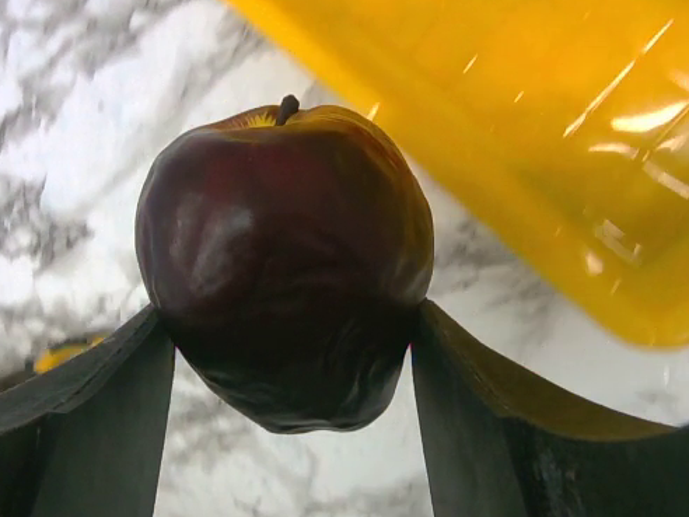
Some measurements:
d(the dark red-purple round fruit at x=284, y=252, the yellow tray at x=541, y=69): 17 centimetres.
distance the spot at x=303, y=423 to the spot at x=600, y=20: 19 centimetres.
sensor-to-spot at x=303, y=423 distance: 13 centimetres.
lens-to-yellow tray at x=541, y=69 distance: 23 centimetres.
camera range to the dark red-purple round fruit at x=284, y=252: 11 centimetres.
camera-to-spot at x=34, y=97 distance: 36 centimetres.
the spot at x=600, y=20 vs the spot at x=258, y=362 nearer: The spot at x=258, y=362.
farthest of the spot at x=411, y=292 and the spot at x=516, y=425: The spot at x=411, y=292.
